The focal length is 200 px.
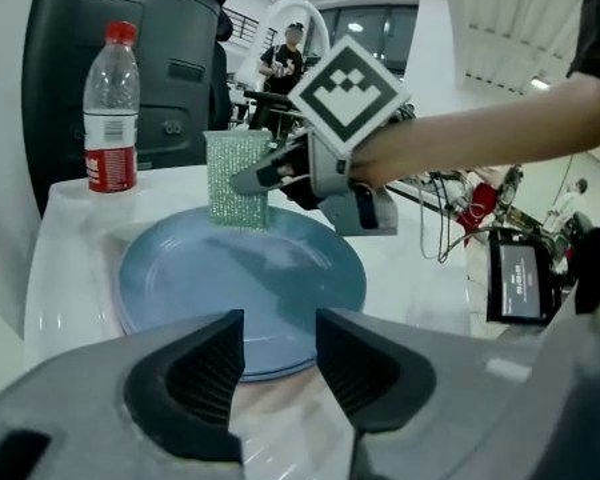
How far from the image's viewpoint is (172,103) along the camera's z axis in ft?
1.310

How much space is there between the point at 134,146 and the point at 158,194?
0.279ft

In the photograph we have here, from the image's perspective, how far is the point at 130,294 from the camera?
0.132 m

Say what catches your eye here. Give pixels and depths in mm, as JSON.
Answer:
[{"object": "round blue plate", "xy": [242, 270], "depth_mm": 228}]

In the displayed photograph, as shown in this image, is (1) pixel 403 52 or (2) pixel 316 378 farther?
(1) pixel 403 52

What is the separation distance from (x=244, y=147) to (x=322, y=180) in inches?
4.44

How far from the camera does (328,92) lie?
12.0cm

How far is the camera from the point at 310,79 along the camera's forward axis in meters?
0.119

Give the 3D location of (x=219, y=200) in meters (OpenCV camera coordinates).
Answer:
(-0.103, -0.049, 0.239)

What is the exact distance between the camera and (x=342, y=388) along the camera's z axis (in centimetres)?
9.1

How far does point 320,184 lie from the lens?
15.5 centimetres

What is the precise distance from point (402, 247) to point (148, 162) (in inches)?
25.29

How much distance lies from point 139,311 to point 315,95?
0.211 meters

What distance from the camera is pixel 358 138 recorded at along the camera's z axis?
0.128 metres

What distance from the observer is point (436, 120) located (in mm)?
133

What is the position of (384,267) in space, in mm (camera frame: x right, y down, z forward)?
(129, 43, 300)

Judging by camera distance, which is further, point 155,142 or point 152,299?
point 155,142

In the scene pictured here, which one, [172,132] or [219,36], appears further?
[219,36]
